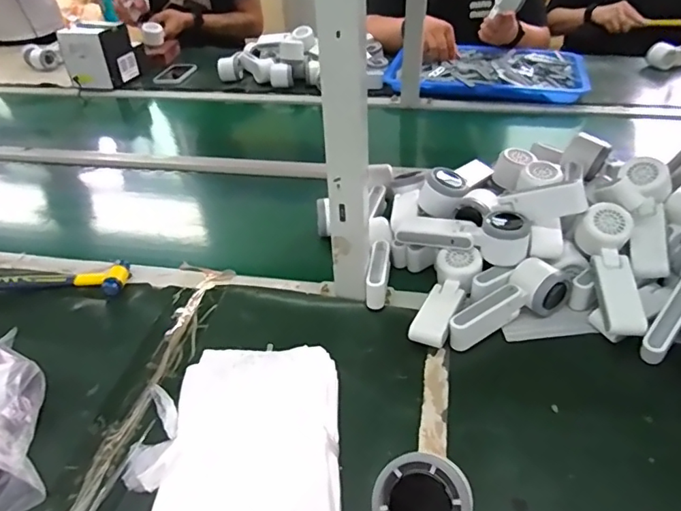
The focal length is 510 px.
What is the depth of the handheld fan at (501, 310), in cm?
61.0
